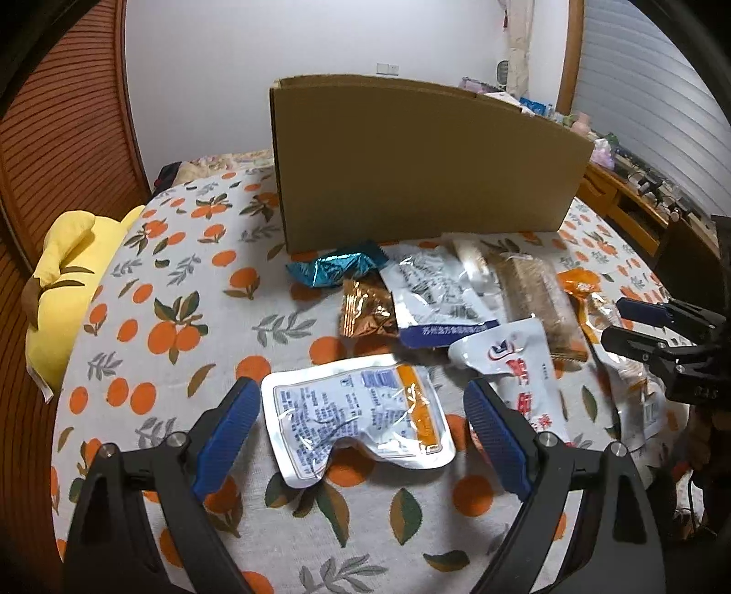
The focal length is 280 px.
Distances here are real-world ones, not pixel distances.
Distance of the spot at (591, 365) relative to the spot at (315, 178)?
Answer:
~23.2 cm
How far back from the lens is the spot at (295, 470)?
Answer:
~9.7 cm
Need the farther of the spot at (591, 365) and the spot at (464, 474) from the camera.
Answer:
The spot at (591, 365)
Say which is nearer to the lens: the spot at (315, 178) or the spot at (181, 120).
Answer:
The spot at (315, 178)
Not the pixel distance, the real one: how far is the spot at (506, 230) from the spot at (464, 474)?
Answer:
~22.9 cm
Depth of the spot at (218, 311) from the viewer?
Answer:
~16.6 cm
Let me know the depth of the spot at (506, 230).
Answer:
~25.0 cm
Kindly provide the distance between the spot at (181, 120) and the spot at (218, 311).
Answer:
~208.2 cm
